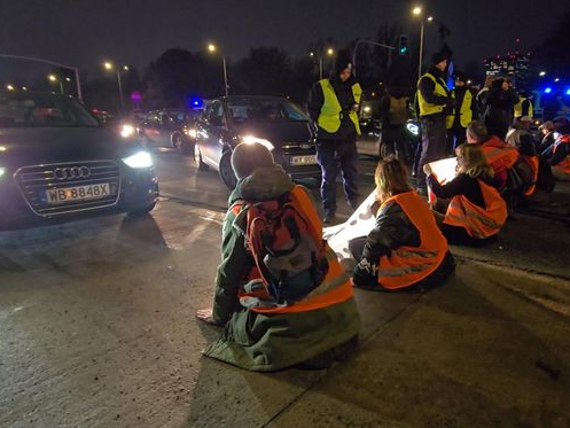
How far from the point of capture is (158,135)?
52.4 ft

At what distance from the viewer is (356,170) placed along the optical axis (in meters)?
5.39

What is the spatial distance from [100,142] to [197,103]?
656 inches

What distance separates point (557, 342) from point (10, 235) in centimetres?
520

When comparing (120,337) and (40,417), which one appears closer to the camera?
(40,417)

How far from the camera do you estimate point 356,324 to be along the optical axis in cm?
240

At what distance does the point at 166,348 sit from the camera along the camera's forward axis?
2.60 metres

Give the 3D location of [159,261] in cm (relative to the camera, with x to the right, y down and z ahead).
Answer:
(-113, 43, 404)

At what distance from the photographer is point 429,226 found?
3.10 m

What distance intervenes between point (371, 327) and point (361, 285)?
0.61 meters

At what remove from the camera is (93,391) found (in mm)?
2219

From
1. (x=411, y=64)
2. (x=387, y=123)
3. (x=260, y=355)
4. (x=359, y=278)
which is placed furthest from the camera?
(x=411, y=64)

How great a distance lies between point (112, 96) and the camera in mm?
70252

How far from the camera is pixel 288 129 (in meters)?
7.26

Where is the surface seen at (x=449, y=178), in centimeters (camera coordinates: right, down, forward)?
(163, -35, 434)

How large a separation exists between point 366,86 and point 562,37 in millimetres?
19829

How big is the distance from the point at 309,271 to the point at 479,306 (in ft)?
5.01

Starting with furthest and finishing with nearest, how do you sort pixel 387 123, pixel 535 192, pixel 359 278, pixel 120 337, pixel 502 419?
1. pixel 387 123
2. pixel 535 192
3. pixel 359 278
4. pixel 120 337
5. pixel 502 419

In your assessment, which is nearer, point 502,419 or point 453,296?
point 502,419

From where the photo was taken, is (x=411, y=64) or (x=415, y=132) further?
(x=411, y=64)

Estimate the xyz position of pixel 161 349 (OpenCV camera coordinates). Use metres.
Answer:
(-0.72, 0.79, 2.59)

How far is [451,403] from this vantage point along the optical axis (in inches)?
80.1

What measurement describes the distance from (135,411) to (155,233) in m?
3.02
